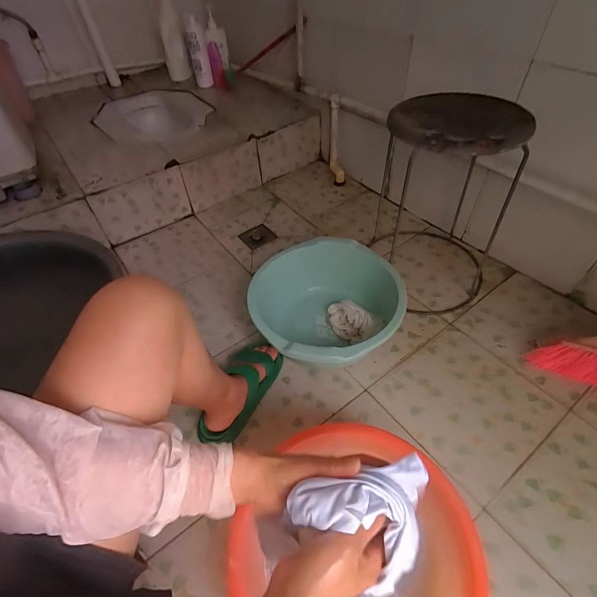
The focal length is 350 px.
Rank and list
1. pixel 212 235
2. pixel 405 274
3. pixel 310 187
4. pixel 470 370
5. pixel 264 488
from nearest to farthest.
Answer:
pixel 264 488 → pixel 470 370 → pixel 405 274 → pixel 212 235 → pixel 310 187

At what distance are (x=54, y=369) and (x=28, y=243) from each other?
0.794 metres

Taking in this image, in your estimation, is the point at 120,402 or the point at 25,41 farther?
the point at 25,41

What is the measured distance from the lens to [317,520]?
0.308 m

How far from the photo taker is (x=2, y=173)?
94.6 centimetres

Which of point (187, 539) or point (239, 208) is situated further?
point (239, 208)

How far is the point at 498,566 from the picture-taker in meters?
0.583

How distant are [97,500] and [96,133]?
4.969ft

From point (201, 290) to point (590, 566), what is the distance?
3.407 ft

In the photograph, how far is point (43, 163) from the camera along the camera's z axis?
4.211ft

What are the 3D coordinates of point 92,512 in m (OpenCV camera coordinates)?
(-0.187, 0.194, 0.319)

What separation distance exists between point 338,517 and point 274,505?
0.087 meters

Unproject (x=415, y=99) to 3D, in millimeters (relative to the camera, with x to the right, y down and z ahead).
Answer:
(270, -458, 810)

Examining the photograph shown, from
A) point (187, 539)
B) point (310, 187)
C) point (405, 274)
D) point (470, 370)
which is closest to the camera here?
point (187, 539)

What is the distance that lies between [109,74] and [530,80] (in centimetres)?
172.0

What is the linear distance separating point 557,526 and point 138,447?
71.1 cm

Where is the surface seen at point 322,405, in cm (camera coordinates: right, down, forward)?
(5.2, 23.6, 77.4)

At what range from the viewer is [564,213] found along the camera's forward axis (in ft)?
2.698

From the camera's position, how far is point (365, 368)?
2.735ft

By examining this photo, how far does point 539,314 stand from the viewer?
92.6 centimetres

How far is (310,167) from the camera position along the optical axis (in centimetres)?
146.5

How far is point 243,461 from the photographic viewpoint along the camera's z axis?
36.9 centimetres

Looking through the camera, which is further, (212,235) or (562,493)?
(212,235)
